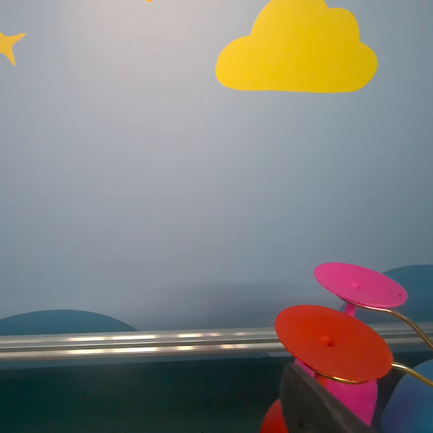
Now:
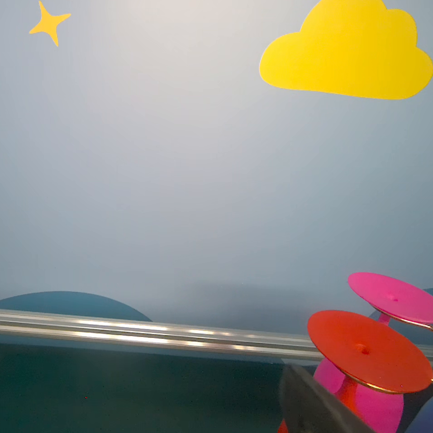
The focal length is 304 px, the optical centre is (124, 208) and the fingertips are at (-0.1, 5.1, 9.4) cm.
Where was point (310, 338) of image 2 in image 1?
[280, 336]
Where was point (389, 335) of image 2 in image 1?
[352, 324]
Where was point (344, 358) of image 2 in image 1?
[311, 353]
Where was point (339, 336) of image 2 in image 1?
[305, 331]
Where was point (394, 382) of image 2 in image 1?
[357, 372]
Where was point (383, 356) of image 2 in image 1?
[347, 346]
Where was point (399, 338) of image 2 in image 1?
[361, 326]
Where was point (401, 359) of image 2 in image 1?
[363, 347]
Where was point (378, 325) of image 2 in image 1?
[342, 316]
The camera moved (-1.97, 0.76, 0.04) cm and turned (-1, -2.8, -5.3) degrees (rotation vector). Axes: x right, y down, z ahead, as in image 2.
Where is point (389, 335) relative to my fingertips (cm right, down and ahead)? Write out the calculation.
Match in image 1: (352, 324)
Lens distortion: small
With the camera's turn undone = (352, 324) rotated by (1, 2.8, 5.3) degrees = (362, 344)
Parallax in x = 362 − 389 = -27 px
Pixels from centre = 362 − 124 = 238 px
Depth = (focal length × move right − pixels from centre × move ahead) / parallax = (304 × (-1.97) − 238 × 0.04) / (-27) = (-598.88 − 9.52) / (-27) = -608.4 / (-27) = 22.5 cm
Right of the camera ≈ 19.6 cm
Down from the camera ≈ 8.7 cm
Offset = (right, down, depth) − fingertips = (19.6, 8.7, 22.5) − (-0.1, 5.1, 9.4) = (19.7, 3.6, 13.1) cm
Between the fingers? no
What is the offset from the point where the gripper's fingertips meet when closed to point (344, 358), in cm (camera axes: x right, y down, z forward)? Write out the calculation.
Match in image 1: (311, 353)
Lens distortion: small
With the camera's turn undone = (311, 353) rotated by (1, 2.8, 5.3) degrees = (316, 369)
Parallax in x = 316 − 344 = -28 px
Pixels from centre = 316 − 124 = 192 px
Depth = (focal length × move right − pixels from centre × move ahead) / parallax = (304 × (-1.97) − 192 × 0.04) / (-28) = (-598.88 − 7.68) / (-28) = -606.56 / (-28) = 21.7 cm
Right of the camera ≈ 15.7 cm
Down from the camera ≈ 9.9 cm
Offset = (right, down, depth) − fingertips = (15.7, 9.9, 21.7) − (-0.1, 5.1, 9.4) = (15.8, 4.8, 12.3) cm
Between the fingers? no
